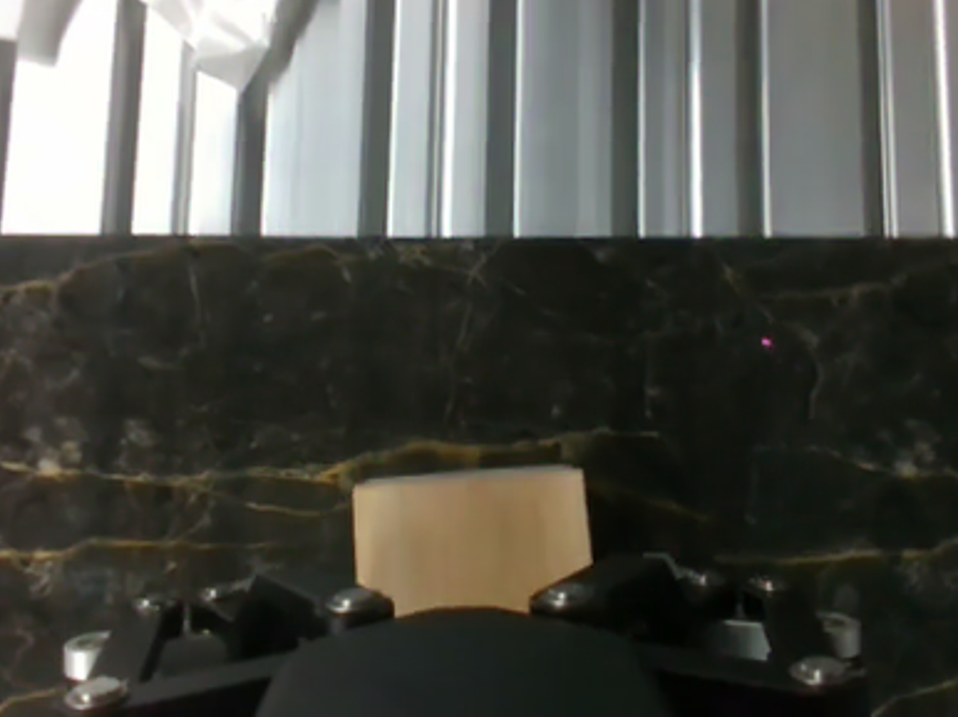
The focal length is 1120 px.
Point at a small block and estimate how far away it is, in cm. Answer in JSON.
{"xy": [472, 539], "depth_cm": 28.3}
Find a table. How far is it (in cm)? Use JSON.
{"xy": [922, 398], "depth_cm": 34.7}
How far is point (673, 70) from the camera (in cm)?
36.5
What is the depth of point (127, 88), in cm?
36.0
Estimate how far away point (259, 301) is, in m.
0.349
